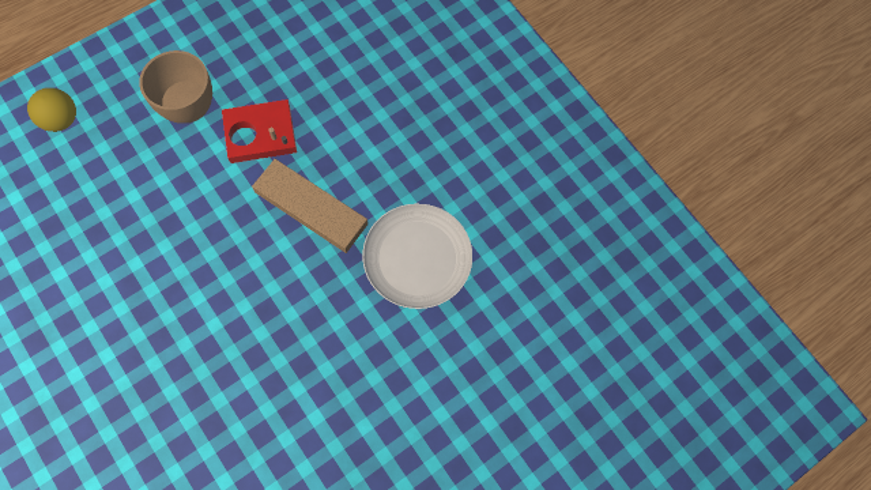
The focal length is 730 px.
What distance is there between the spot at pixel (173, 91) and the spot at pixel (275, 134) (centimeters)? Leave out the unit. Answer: 19.5
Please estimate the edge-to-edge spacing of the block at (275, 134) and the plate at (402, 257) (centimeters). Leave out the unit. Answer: 17.5
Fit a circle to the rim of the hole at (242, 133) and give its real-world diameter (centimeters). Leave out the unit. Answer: 4.2
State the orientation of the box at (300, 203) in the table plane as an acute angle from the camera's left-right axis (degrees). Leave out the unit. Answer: 34
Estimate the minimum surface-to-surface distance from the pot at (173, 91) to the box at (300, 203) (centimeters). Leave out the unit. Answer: 13.7
